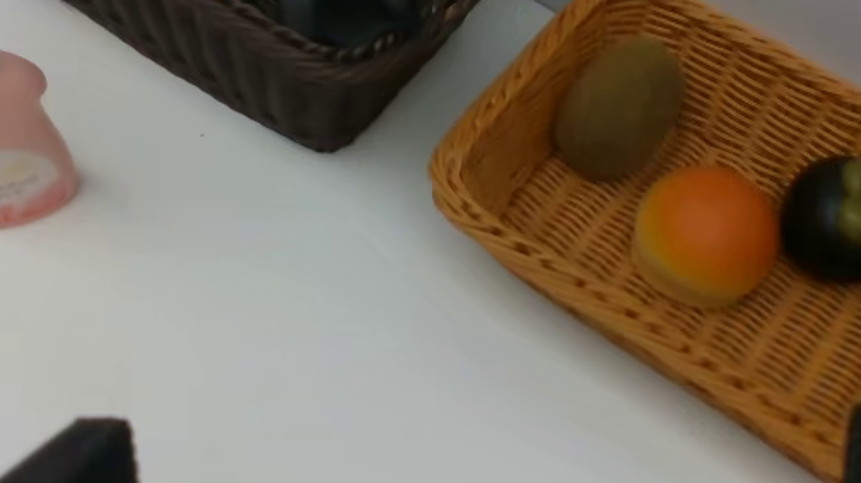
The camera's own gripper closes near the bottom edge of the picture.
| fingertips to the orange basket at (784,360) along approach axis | 31.9cm |
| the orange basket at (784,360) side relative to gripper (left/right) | right |
